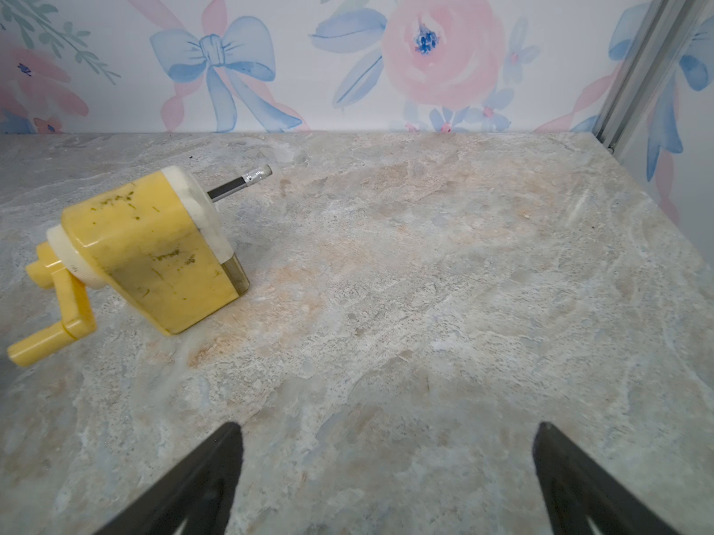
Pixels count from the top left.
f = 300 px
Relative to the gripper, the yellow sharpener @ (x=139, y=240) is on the left.
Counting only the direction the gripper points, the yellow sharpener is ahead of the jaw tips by 0.081 meters.
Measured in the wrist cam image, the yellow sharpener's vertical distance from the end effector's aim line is 0.030 meters up.
